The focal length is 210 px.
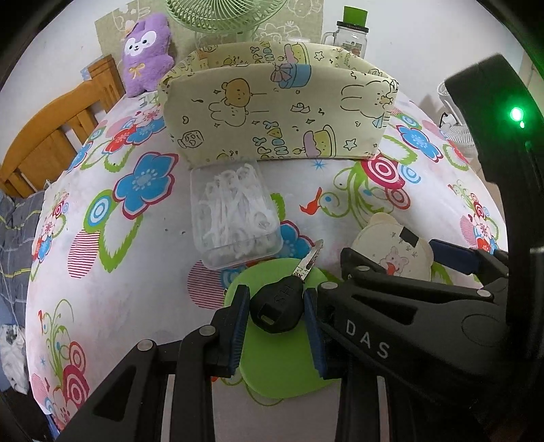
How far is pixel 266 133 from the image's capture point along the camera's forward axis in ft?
0.527

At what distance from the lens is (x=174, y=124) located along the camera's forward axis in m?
0.137

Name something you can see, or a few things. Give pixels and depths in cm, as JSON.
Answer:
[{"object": "floral tablecloth", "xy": [142, 282], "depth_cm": 13.9}, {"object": "cartoon-print fabric bin", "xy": [275, 115], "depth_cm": 14.4}, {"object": "green disc", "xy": [282, 367], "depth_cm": 10.8}]

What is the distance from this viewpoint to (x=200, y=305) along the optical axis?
0.437 ft

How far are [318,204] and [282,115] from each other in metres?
0.080

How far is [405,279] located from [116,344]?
0.642 ft

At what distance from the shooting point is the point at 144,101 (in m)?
0.305

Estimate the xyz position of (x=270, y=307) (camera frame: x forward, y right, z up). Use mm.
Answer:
(115, -2, -40)

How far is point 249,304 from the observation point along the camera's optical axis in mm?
111

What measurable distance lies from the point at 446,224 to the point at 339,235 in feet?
0.434

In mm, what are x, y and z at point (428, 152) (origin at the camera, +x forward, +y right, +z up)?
(224, 224, 125)

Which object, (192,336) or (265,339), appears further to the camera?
(265,339)

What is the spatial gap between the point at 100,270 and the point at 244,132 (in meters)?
0.180

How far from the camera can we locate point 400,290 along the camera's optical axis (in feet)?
0.241

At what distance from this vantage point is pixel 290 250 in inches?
6.01

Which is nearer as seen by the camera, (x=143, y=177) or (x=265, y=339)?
(x=265, y=339)

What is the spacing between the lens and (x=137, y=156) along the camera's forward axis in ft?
0.689

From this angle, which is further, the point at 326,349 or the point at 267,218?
the point at 267,218
